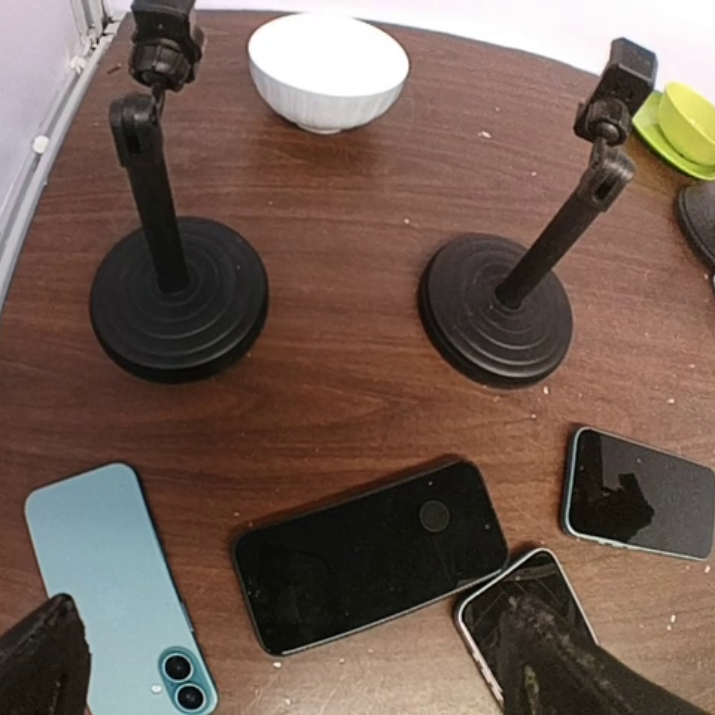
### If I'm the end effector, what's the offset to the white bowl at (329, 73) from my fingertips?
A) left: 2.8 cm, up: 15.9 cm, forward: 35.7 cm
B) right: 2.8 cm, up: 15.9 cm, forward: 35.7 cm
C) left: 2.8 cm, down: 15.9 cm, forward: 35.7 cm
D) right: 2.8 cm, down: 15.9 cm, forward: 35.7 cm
B

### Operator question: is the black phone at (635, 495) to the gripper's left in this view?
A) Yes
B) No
B

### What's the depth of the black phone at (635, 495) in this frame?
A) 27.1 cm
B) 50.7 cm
A

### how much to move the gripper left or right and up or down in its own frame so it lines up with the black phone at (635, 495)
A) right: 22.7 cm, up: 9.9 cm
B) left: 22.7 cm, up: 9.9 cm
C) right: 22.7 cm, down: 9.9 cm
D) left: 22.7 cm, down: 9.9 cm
C

